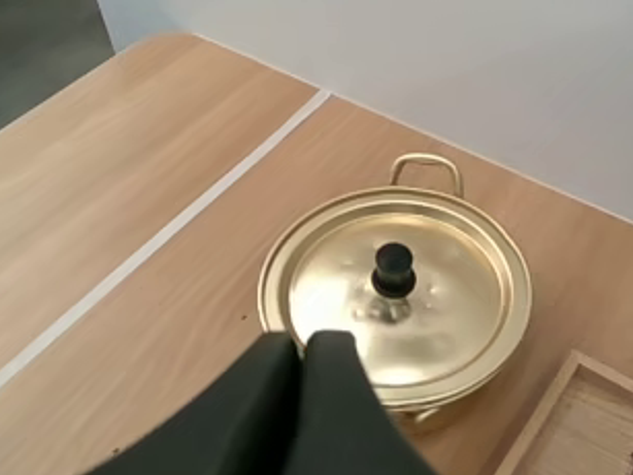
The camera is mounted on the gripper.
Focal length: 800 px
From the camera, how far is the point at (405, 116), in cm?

Looks like 70.7 cm.

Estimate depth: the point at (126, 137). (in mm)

The camera is 733 mm from the point at (126, 137).

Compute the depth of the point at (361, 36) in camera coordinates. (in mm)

Roughly 671 mm from the viewpoint.

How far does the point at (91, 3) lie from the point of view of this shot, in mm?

I'd estimate 2157 mm.

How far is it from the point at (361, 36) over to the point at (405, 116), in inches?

I get 3.3 in.

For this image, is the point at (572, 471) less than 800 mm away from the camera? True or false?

true

